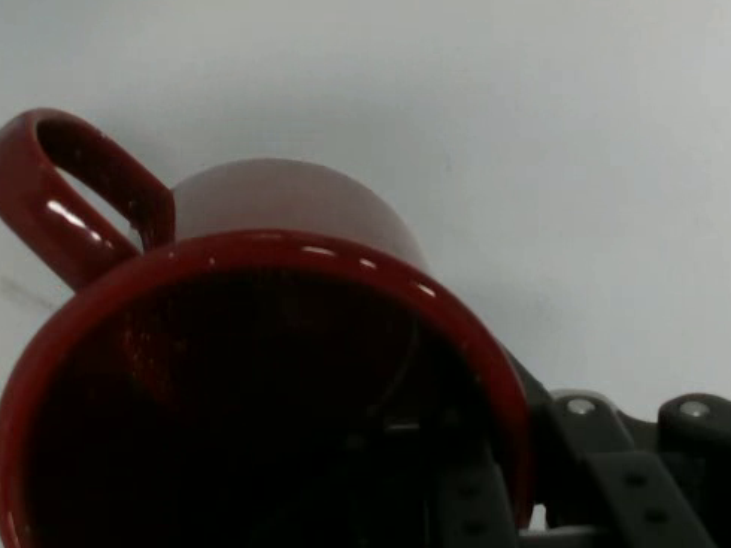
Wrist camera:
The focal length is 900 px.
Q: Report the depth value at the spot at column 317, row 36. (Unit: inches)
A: 11.6 in
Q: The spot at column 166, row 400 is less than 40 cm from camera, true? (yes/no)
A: Yes
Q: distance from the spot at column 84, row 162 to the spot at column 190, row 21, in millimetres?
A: 124 mm
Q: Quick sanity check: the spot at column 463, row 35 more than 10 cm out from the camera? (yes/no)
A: Yes
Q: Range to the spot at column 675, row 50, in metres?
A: 0.280 m
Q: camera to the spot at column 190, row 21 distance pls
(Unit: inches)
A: 11.8 in
